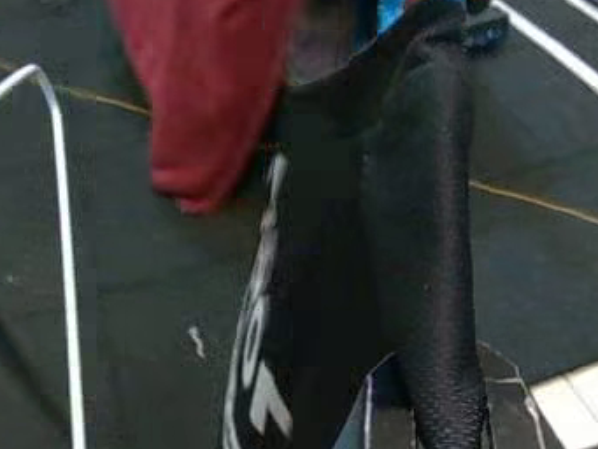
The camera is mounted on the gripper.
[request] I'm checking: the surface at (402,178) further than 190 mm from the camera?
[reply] No
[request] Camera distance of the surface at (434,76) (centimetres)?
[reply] Around 10.9 cm
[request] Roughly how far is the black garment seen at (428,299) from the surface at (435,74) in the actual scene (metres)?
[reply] Around 0.039 m
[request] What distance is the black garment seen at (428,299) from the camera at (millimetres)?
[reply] Around 88 mm
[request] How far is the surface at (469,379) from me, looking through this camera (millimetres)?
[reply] Around 80 mm
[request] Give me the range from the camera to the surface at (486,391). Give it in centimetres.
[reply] Around 8.2 cm
